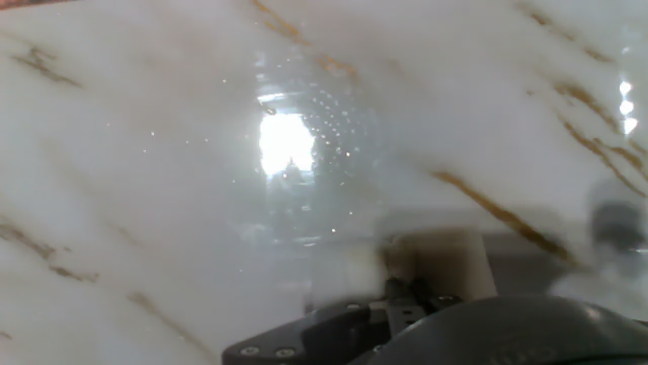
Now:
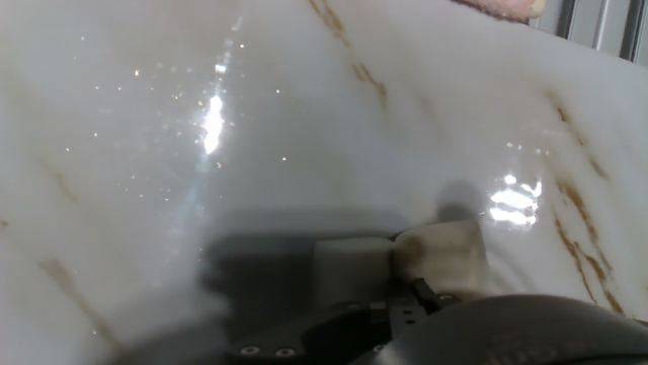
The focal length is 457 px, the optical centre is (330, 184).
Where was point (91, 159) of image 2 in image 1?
[137, 208]
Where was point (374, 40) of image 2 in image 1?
[325, 26]
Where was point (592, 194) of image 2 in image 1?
[599, 84]
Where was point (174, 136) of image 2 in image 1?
[190, 169]
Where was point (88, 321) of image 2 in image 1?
[175, 331]
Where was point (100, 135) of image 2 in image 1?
[138, 188]
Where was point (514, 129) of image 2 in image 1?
[490, 53]
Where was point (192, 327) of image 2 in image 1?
[254, 316]
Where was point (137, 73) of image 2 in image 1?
[147, 131]
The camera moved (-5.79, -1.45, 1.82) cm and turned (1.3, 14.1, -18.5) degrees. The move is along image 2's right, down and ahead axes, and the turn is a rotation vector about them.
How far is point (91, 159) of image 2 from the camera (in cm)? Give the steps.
Match in image 1: (137, 208)
Lens distortion: small
Corrected for the turn = (137, 208) rotated by (-1.3, -14.1, 18.5) degrees = (-11, 131)
Disparity in x = -11 - 91 = -102 px
Pixels from centre = -11 - 330 = -341 px
Depth = (focal length × move right - pixels from centre × move ahead) / disparity = (457 × (-5.79) - (-341) × 1.82) / (-102) = (-2646.03 - (-620.62)) / (-102) = -2025.41 / (-102) = 19.9 cm
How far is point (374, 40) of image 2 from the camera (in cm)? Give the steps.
Match in image 1: (325, 26)
Lens distortion: small
Corrected for the turn = (325, 26) rotated by (-1.3, -14.1, 18.5) degrees = (263, 23)
Disparity in x = 263 - 374 = -111 px
Pixels from centre = 263 - 330 = -67 px
Depth = (focal length × move right - pixels from centre × move ahead) / disparity = (457 × (-5.79) - (-67) × 1.82) / (-111) = (-2646.03 - (-121.94)) / (-111) = -2524.09 / (-111) = 22.7 cm
